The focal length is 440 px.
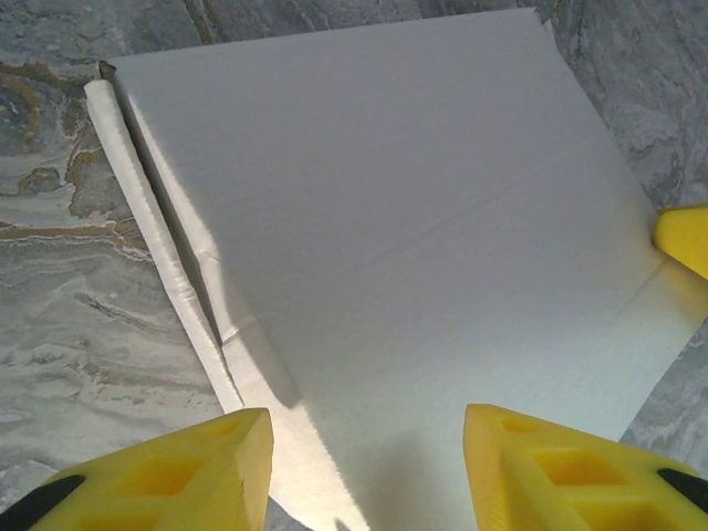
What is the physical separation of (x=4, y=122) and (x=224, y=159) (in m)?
0.058

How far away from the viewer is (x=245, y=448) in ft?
0.246

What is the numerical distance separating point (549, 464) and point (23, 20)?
0.521 ft

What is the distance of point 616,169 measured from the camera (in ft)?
0.641

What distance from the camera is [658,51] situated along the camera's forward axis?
366 mm

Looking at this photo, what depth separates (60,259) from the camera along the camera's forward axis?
0.384ft

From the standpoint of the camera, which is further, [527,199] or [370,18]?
[370,18]

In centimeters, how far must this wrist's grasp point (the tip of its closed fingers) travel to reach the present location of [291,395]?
2.0

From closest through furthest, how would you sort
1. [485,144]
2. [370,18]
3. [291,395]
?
[291,395], [485,144], [370,18]

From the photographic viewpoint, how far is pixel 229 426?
0.081m

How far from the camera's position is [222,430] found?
8.0 cm

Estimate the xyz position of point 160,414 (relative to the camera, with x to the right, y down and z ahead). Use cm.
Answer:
(-6.1, 4.5, 13.2)

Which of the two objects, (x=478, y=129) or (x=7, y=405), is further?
(x=478, y=129)

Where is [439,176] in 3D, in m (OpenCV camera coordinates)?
(0.026, -0.029, 0.141)

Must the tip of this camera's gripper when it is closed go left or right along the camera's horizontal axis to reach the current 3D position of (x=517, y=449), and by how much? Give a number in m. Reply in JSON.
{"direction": "right", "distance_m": 0.024}

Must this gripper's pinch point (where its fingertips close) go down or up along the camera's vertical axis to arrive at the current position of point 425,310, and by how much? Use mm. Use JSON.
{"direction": "up", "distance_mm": 22}

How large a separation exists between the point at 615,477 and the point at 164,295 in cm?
12.2

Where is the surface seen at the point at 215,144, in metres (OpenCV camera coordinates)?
(-0.036, -0.031, 0.109)

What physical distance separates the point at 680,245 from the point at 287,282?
0.544 ft

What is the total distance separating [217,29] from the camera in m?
0.143

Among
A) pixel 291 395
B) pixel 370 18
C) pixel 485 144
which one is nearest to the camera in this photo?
pixel 291 395

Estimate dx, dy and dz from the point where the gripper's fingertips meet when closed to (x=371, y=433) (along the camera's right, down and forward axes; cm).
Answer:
(0.2, 0.6, 1.4)

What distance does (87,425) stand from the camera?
0.121 m

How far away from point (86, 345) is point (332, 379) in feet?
0.234

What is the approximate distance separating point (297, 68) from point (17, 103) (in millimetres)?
74

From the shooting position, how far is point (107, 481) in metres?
0.062

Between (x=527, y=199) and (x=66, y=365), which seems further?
(x=527, y=199)
